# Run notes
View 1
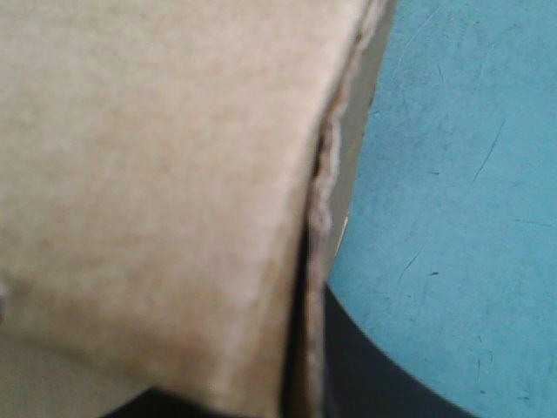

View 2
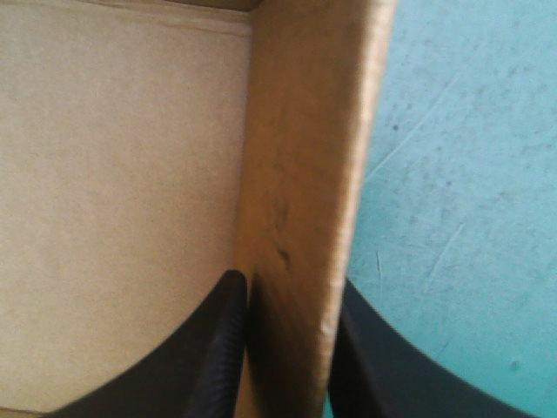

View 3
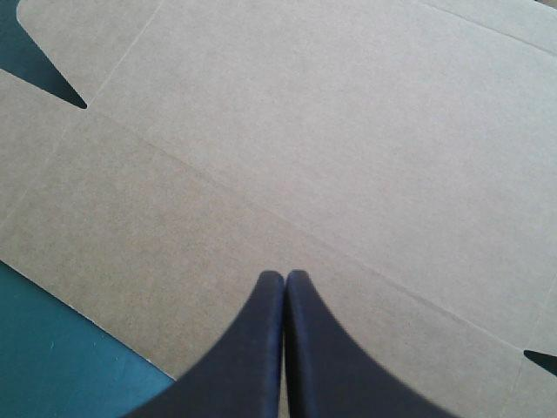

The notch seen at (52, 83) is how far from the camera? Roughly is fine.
around 33 centimetres
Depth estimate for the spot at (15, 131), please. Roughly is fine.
around 30 centimetres
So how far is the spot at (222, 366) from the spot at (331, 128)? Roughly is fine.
around 26 centimetres
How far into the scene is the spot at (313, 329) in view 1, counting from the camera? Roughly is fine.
around 9 centimetres
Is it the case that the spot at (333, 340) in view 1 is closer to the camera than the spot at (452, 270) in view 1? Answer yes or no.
yes
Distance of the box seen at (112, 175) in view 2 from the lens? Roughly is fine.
around 17 centimetres
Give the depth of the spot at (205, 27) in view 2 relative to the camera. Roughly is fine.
around 16 centimetres
